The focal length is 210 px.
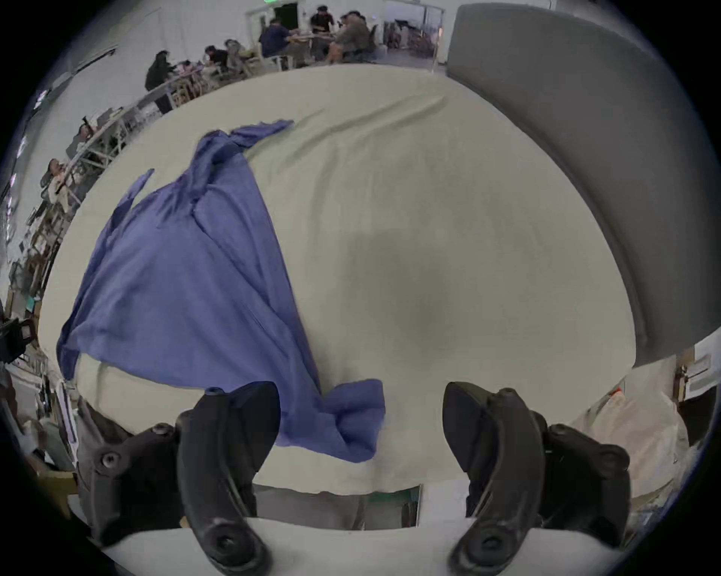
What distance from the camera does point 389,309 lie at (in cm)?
17.6

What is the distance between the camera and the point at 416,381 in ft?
0.50

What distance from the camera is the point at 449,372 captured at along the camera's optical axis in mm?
156

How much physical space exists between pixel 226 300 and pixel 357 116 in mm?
398

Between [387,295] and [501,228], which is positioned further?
[501,228]

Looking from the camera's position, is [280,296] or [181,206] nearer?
[280,296]

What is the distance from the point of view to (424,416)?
14.6 cm

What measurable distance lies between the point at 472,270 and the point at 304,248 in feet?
0.54

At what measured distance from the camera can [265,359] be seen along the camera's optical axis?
0.524 ft

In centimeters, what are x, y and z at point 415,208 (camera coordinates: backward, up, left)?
(-22.3, 8.9, -6.1)

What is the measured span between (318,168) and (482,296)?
247 millimetres

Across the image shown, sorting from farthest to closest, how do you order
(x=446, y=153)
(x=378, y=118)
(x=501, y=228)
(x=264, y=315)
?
(x=378, y=118)
(x=446, y=153)
(x=501, y=228)
(x=264, y=315)

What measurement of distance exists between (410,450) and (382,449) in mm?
23

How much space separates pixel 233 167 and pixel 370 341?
1.042 ft

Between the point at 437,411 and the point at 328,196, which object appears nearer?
the point at 437,411

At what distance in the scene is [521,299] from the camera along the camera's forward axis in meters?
0.18

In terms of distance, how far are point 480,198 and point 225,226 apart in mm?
319

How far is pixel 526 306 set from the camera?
0.18 metres

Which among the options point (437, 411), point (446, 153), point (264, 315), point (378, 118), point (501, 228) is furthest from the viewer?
point (378, 118)

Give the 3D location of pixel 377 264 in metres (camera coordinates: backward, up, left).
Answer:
(-0.192, 0.022, -0.016)

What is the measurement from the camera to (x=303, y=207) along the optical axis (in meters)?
0.22

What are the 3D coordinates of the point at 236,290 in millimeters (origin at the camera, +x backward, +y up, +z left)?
(-181, -3, 118)

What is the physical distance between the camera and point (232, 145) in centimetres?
25.9
